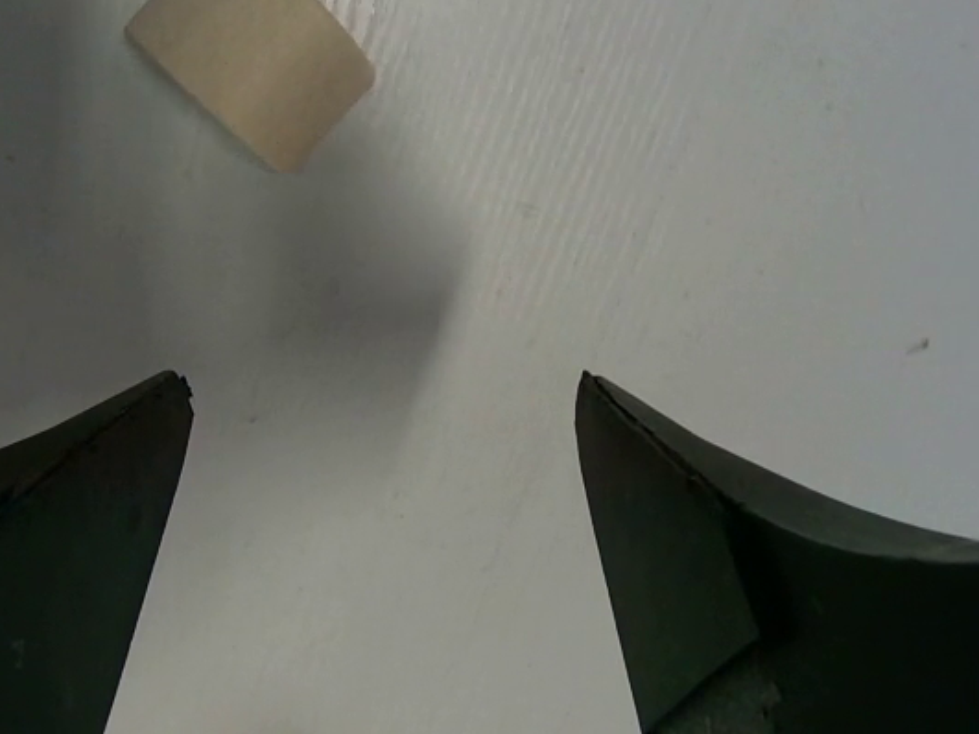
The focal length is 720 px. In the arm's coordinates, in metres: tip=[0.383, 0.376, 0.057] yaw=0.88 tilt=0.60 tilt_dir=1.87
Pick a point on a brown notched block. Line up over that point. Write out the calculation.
Brown notched block: pixel (235, 28)
Going straight down, the gripper lands at: (332, 313)
Error right in the image: about -0.023 m
Error up in the image: about 0.068 m
Image right, in the arm's axes = (cos(yaw), sin(yaw)) = (cos(0.88), sin(0.88)) = (0.637, 0.771)
Image up, in the arm's axes = (-sin(yaw), cos(yaw)) = (-0.771, 0.637)
Move = error right * image right + error up * image up = -0.023 * (0.637, 0.771) + 0.068 * (-0.771, 0.637) = (-0.067, 0.026) m
New position = tip + move = (0.383, 0.376) + (-0.067, 0.026) = (0.316, 0.402) m
Length of the move = sqrt((-0.067)^2 + 0.026^2) = 0.072 m
Lined up before the move (within 0.02 m)? 0.072 >= 0.02, so no
